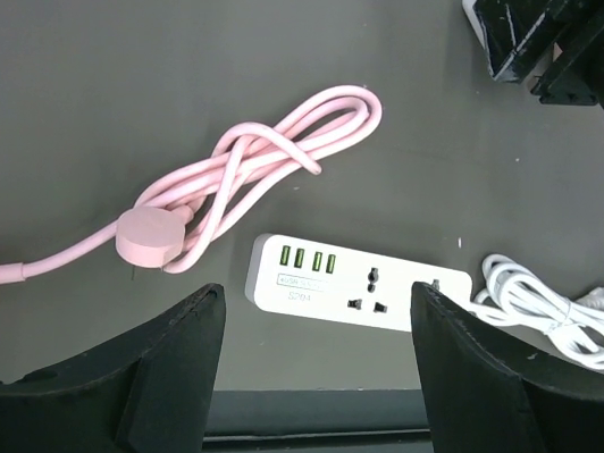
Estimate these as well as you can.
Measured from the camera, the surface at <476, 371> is 8.6 cm away.
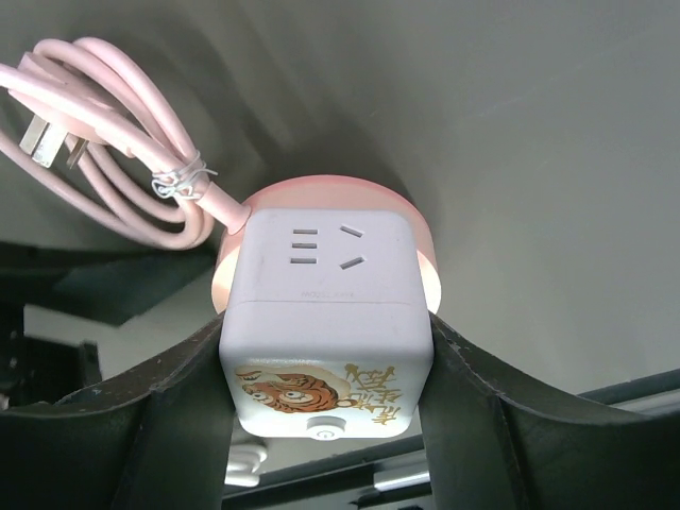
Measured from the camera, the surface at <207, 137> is 19.5 cm away.
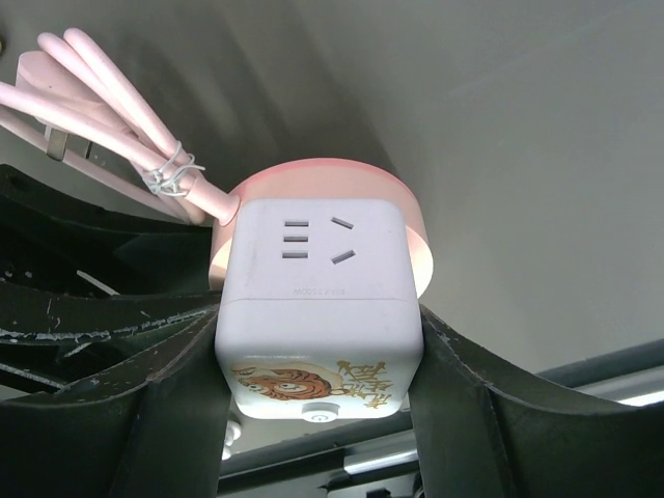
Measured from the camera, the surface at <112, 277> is 18.8 cm away.
